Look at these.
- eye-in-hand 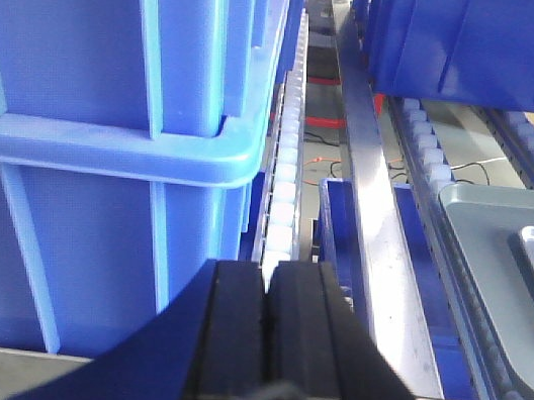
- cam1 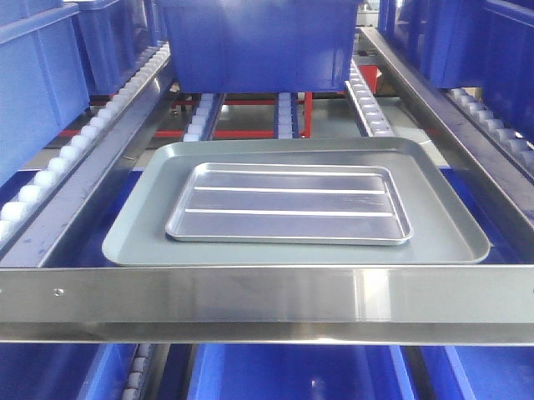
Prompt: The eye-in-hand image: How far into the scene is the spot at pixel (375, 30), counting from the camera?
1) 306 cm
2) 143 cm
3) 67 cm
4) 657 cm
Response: 3

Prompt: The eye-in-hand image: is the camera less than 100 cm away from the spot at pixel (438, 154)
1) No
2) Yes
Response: 2

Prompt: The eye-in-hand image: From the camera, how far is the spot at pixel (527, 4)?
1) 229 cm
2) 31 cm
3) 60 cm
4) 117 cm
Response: 3

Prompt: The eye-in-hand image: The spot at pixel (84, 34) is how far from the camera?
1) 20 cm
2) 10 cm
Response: 1

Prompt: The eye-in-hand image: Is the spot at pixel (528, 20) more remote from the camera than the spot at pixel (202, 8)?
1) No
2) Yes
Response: 2

